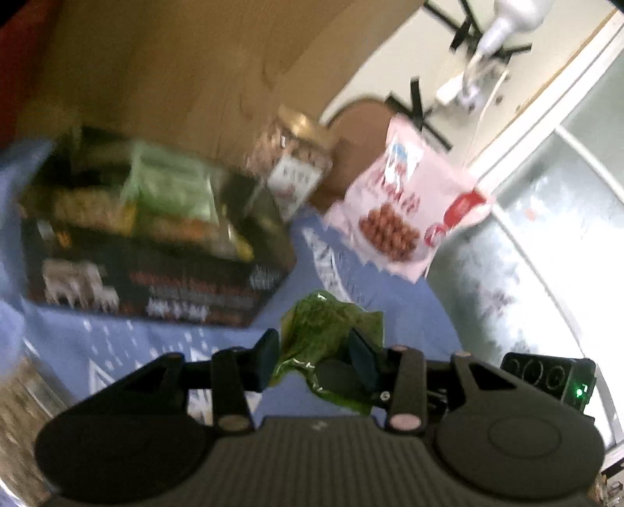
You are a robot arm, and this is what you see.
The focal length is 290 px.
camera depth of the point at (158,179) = 20.8 centimetres
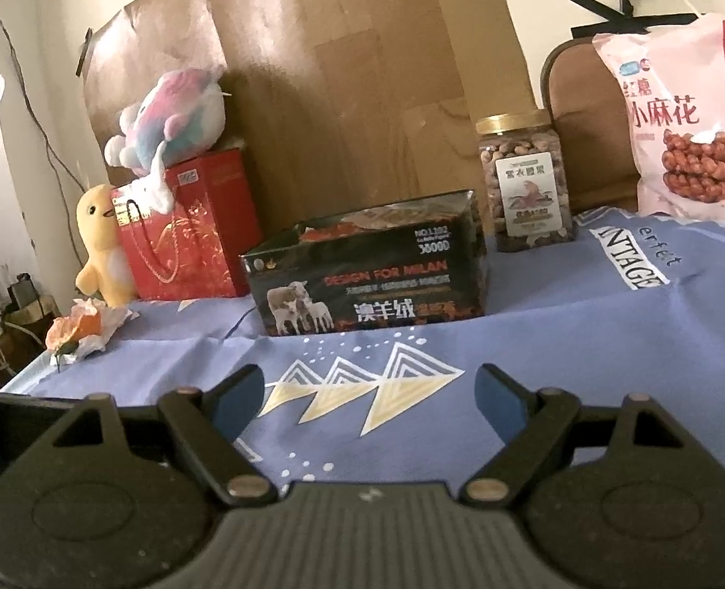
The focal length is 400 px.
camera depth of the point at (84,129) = 61.3 centimetres
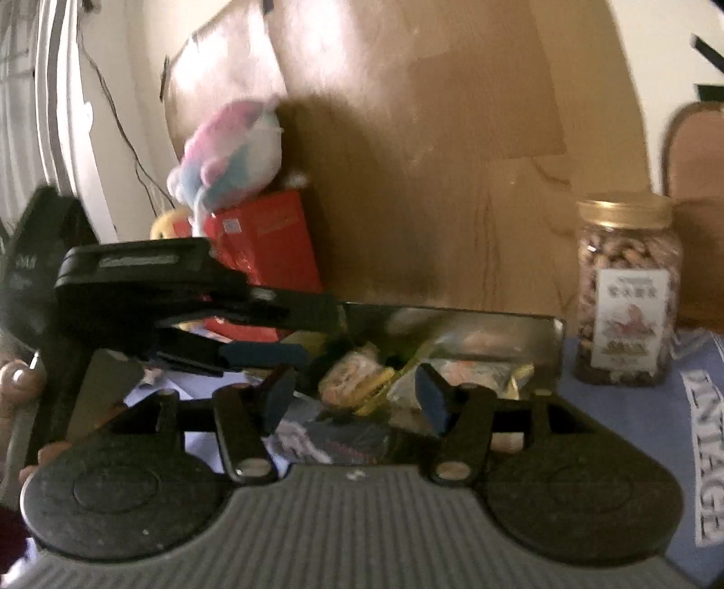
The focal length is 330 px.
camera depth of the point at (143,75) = 55.0 centimetres
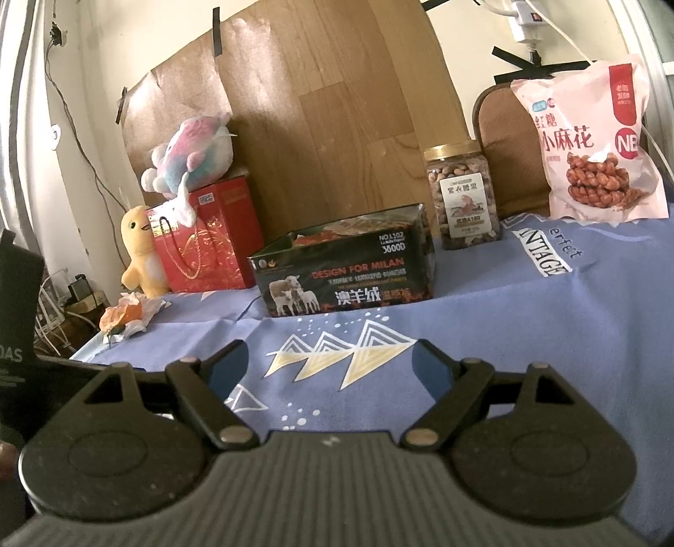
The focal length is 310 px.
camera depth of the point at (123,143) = 64.3 centimetres
